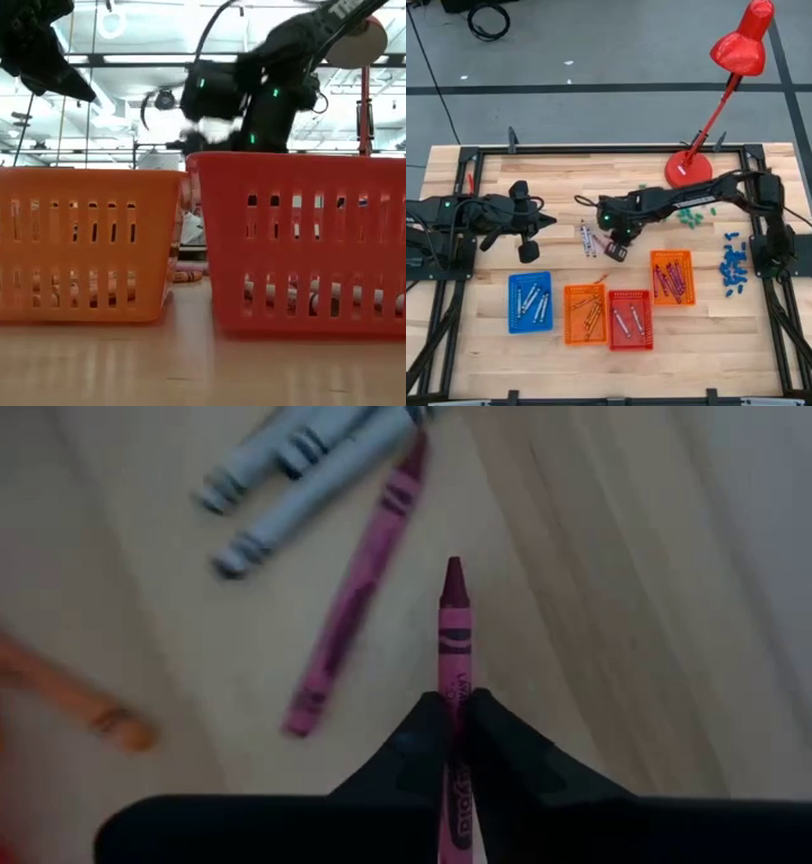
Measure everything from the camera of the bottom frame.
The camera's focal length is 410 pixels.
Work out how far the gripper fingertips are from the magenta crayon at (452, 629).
~0.023m

